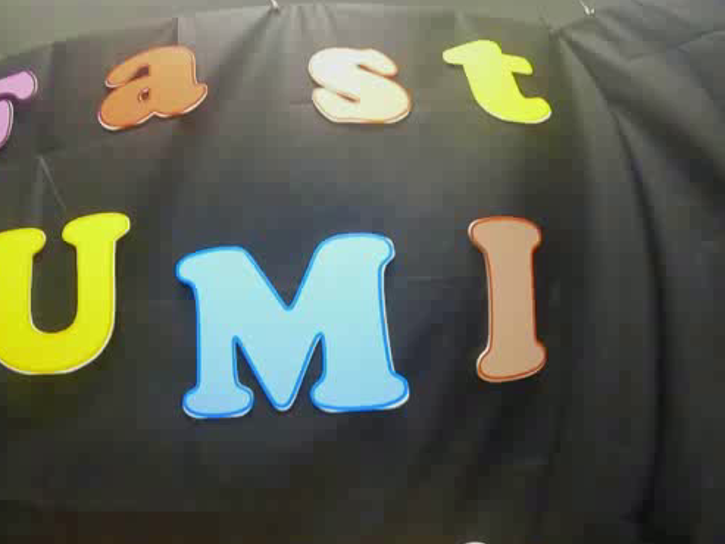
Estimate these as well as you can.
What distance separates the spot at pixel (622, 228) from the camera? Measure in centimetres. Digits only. 66
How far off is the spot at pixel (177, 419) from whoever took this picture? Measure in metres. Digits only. 0.48
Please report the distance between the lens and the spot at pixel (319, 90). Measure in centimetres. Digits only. 59
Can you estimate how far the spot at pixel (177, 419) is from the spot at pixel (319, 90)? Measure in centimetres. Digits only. 51
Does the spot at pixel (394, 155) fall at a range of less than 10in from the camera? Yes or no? No
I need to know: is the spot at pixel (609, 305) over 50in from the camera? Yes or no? No
